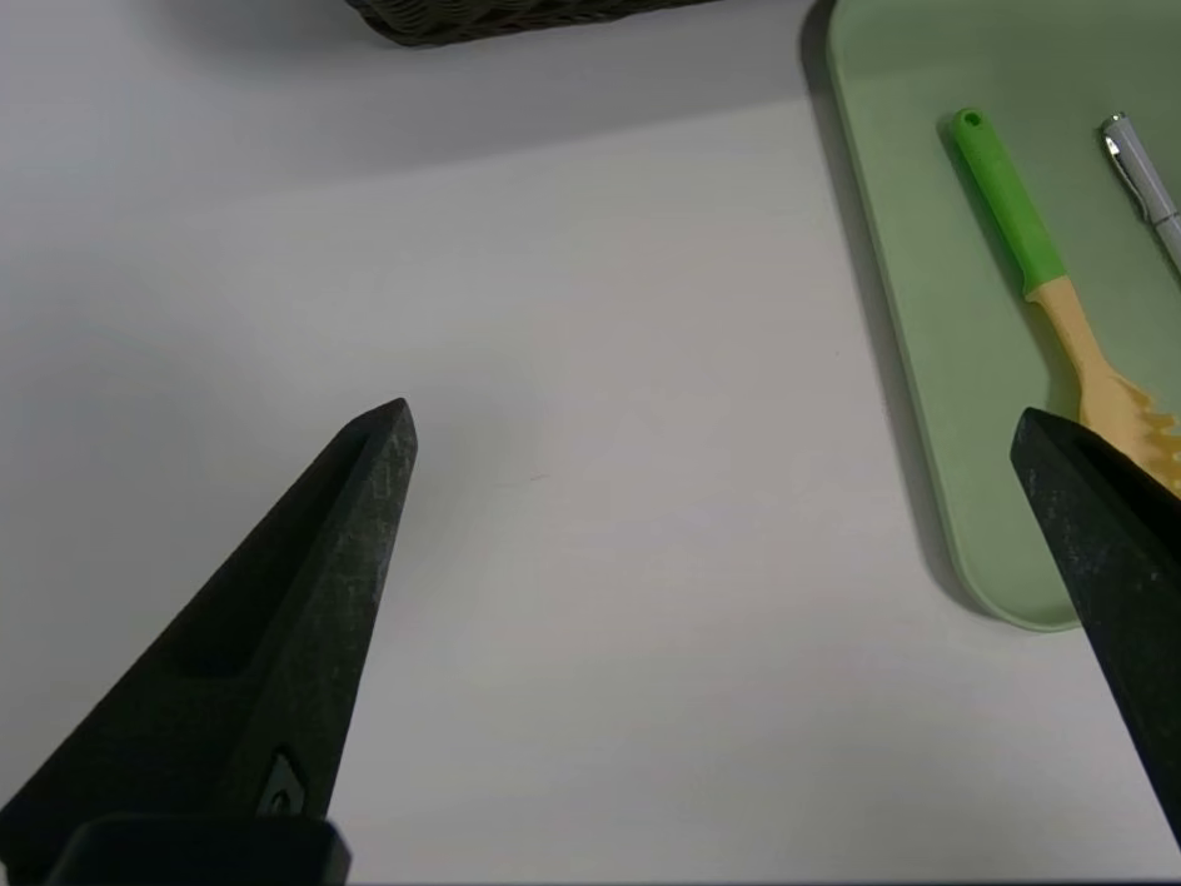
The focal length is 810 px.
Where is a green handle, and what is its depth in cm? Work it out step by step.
Pixel: (976, 135)
Edge pixels: (964, 109), (1045, 282)
Size in pixels = sqrt((1045 - 964)**2 + (282 - 109)**2) = 191 px
Real size ~ 7.8 cm
Distance from the camera = focal length * real size / size in pixels = 810 * 7.8 / 191 = 33.1 cm
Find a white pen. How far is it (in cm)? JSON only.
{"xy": [1131, 164], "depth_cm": 31.9}
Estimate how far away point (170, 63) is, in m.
0.315
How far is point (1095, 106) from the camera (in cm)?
32.9
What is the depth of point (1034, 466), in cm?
12.0
